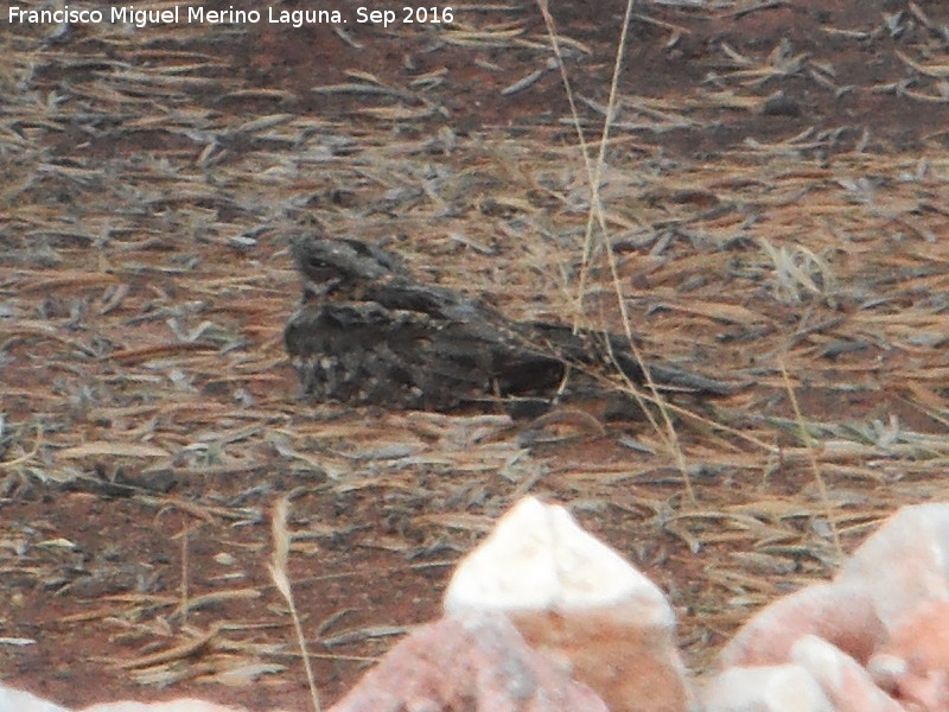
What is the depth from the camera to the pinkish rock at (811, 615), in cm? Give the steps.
Edge pixels: (729, 641), (885, 634)
Real size across the line of sight ≈ 7.9 cm
Apparent size = sqrt((885 - 729)^2 + (641 - 634)^2) = 156 px
Focal length ≈ 15660 px
Distance = focal length * real size / apparent size = 15660 * 7.9 / 156 = 793.0 cm
